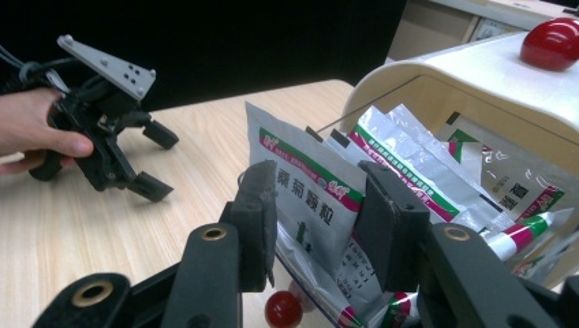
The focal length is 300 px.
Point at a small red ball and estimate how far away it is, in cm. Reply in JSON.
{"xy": [284, 312], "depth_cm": 12.8}
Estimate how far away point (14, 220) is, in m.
0.280
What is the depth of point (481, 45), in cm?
17.3
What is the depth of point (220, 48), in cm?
86.3
